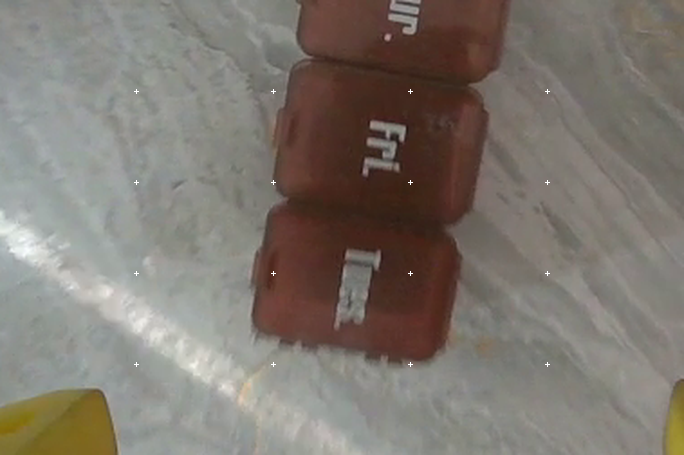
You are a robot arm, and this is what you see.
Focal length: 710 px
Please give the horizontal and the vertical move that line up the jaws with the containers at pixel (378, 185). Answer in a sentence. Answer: Move 0.2 cm to the left and 0.7 cm up to align with the containers at pixel (378, 185).
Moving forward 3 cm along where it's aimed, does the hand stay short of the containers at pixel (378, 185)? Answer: Yes.
